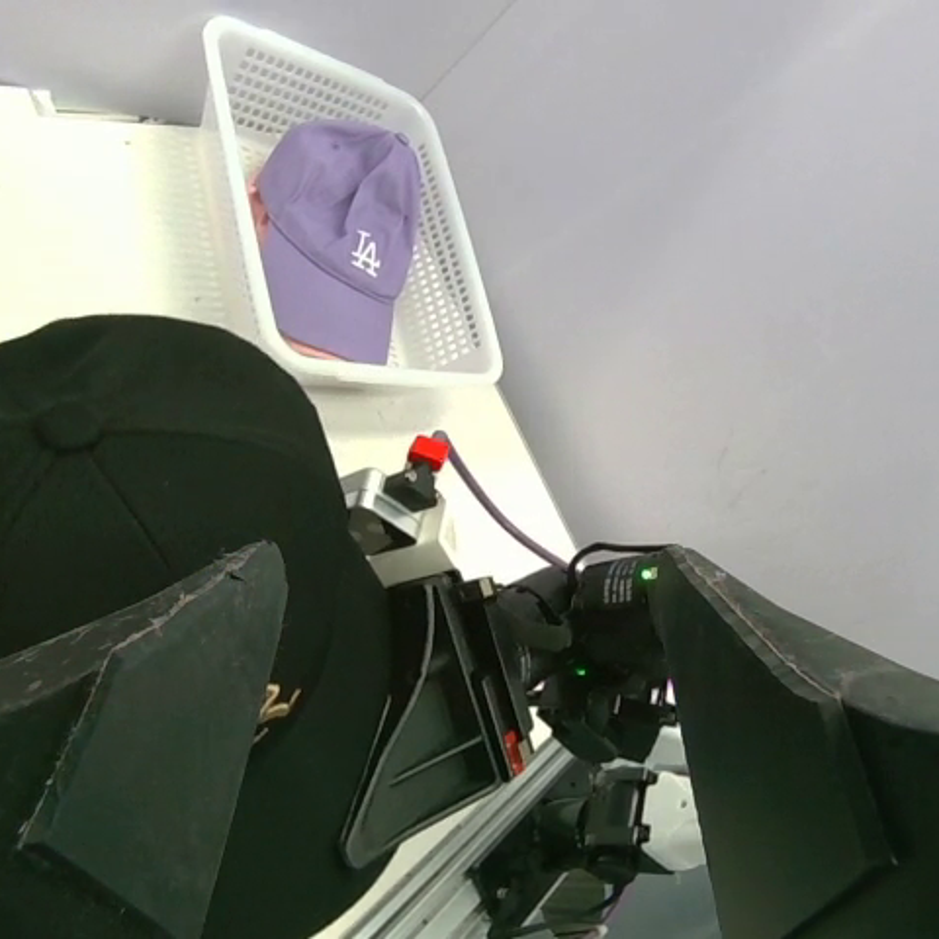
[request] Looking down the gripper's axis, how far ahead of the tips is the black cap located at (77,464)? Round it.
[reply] 2in
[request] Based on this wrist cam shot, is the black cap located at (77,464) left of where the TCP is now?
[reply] Yes
